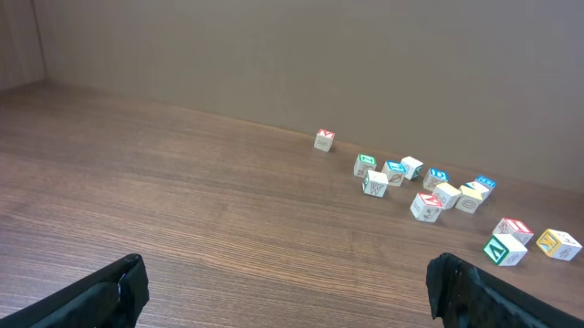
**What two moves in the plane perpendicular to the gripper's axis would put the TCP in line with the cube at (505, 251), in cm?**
Right by 27.0 centimeters, down by 19.0 centimeters.

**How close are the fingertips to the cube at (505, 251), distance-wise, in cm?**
39.5 centimeters.

